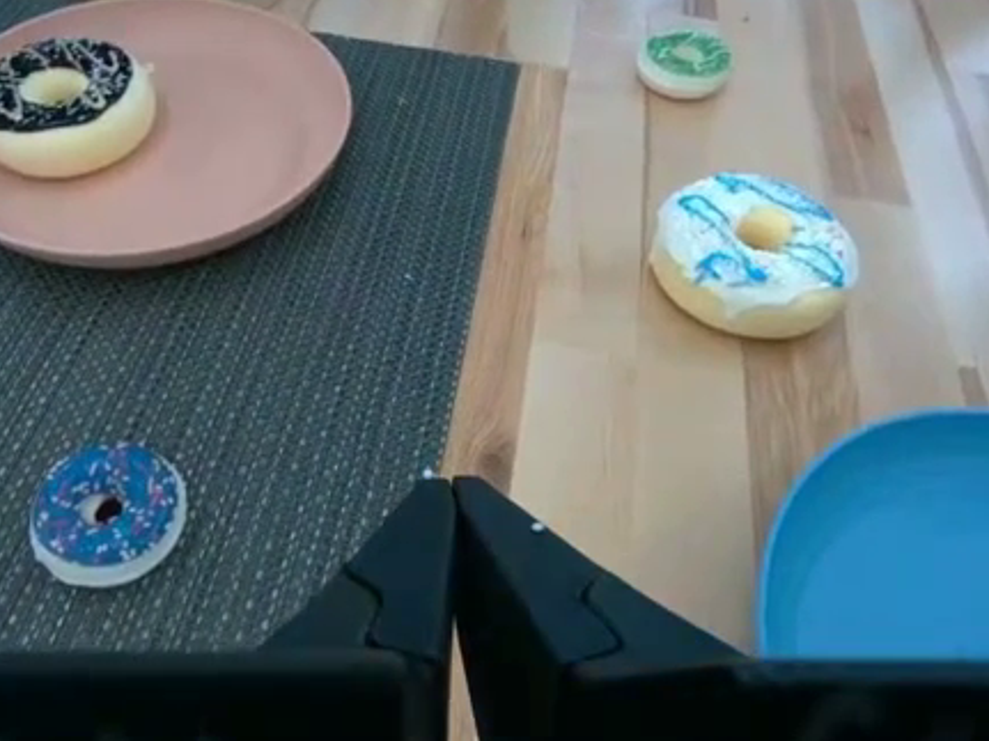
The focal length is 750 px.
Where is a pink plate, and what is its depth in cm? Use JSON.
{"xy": [232, 159], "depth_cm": 35.3}
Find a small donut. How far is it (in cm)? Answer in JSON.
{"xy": [111, 496], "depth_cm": 24.3}
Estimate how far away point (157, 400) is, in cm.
28.1
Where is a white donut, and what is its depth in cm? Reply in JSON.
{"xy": [753, 260], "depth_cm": 29.4}
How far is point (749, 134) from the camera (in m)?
0.39
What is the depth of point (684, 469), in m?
0.27
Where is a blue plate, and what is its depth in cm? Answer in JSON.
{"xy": [941, 549], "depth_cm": 25.1}
